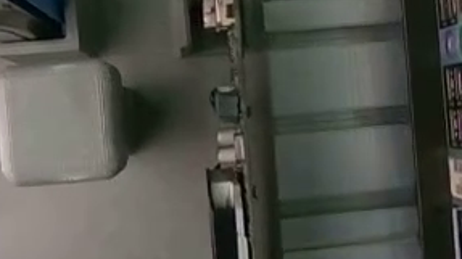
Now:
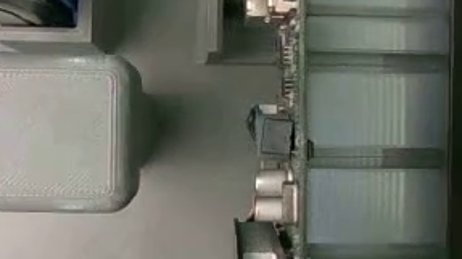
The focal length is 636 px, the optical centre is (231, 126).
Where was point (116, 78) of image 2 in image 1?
[102, 78]
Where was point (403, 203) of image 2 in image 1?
[376, 156]
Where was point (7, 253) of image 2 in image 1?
[28, 239]
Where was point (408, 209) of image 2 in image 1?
[378, 165]
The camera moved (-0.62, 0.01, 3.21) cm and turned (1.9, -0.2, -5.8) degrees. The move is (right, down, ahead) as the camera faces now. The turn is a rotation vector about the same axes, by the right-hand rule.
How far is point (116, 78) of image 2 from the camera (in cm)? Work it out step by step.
Match in image 1: (102, 78)
Lens distortion: small
With the camera's turn undone = (102, 78) rotated by (-1.9, 0.2, 5.8) degrees = (109, 87)
Shift in y = 87 - 78 = 9 px, too small to triangulate
Depth by eye ≈ 11.7 cm
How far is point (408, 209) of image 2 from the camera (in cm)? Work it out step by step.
Match in image 1: (378, 165)
Lens distortion: small
With the camera's turn undone = (378, 165) rotated by (-1.9, 0.2, 5.8) degrees = (375, 201)
Shift in x = 375 - 408 = -33 px
Pixels from centre = 375 - 231 = 144 px
Depth = (focal length · move right - pixels from centre · move ahead) / shift = (636 · (-0.62) - 144 · 3.21) / (-33) = (-394.32 - 462.24) / (-33) = -856.56 / (-33) = 26.0 cm
